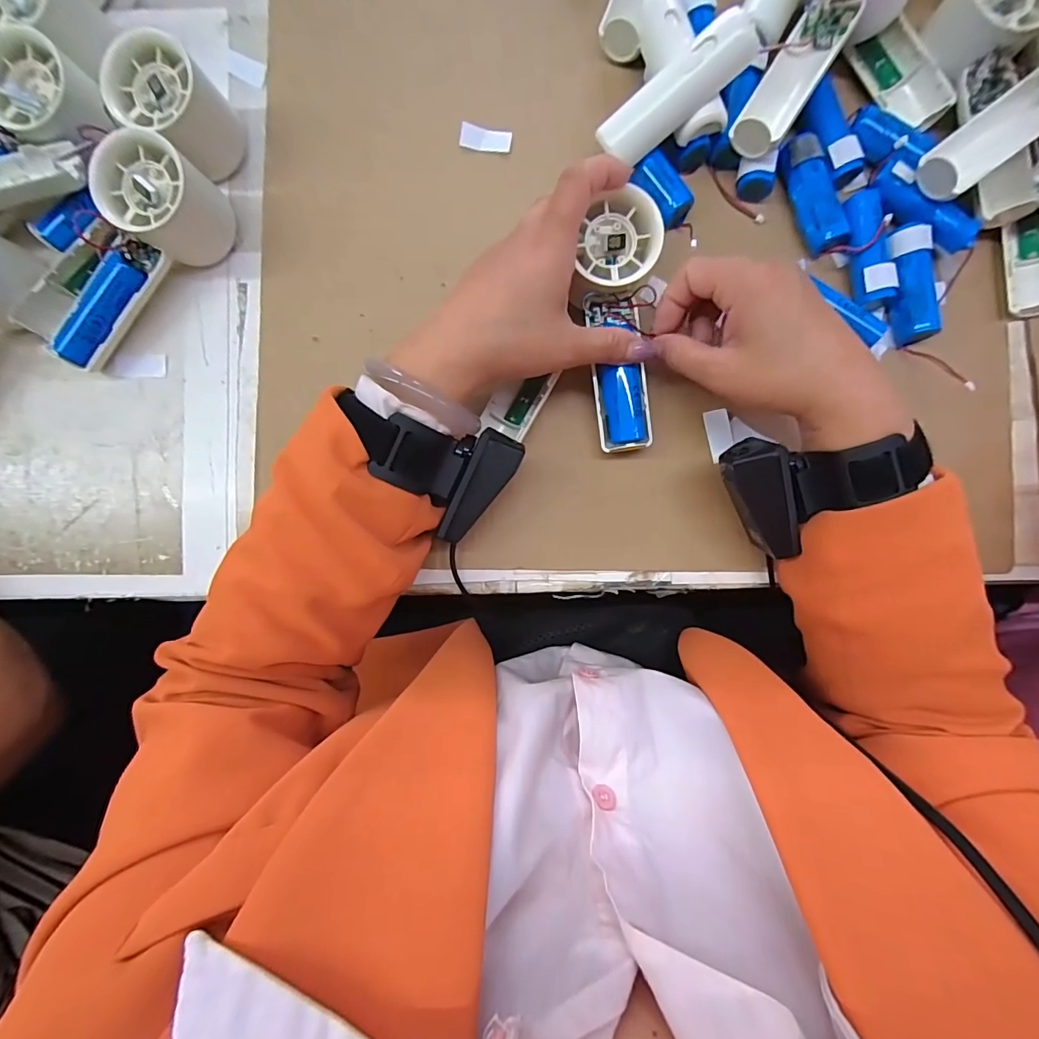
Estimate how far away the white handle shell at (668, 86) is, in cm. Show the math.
Endpoints: (608, 154), (752, 23)
Actual size ~ 11.9 cm
Size in pixels = sqrt((752 - 608)**2 + (154 - 23)**2) = 195 px
Focal length ~ 470 px
Depth = focal length * actual size / size in pixels = 470 * 11.9 / 195 = 28.7 cm
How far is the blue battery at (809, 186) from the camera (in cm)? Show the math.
Endpoints: (793, 135), (831, 251)
Actual size ~ 8.1 cm
Size in pixels = sqrt((831 - 793)**2 + (251 - 135)**2) = 122 px
Depth = focal length * actual size / size in pixels = 470 * 8.1 / 122 = 31.2 cm
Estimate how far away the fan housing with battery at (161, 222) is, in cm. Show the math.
Endpoints: (53, 349), (216, 185)
Actual size ~ 14.8 cm
Size in pixels = sqrt((216 - 53)**2 + (349 - 185)**2) = 231 px
Depth = focal length * actual size / size in pixels = 470 * 14.8 / 231 = 30.1 cm
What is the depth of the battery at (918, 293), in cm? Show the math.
Endpoints: (904, 224), (918, 342)
Actual size ~ 7.8 cm
Size in pixels = sqrt((918 - 904)**2 + (342 - 224)**2) = 119 px
Depth = focal length * actual size / size in pixels = 470 * 7.8 / 119 = 30.8 cm
